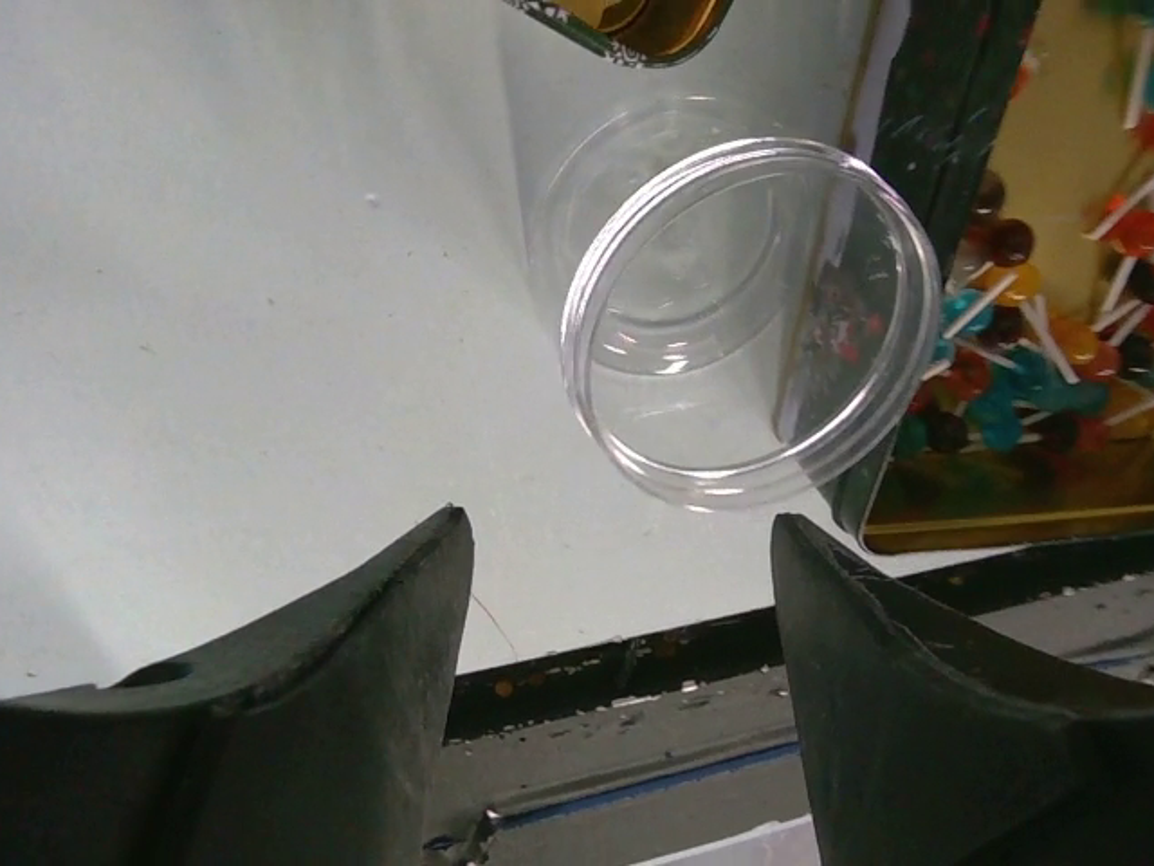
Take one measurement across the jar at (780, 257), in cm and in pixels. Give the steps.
True size ≈ 10.0 cm
Edges: (529, 286), (925, 241)
Size in pixels = √((925 - 529)² + (286 - 241)²) = 399 px
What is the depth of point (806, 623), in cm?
12.0
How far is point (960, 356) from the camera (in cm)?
24.8
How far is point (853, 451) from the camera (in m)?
0.21
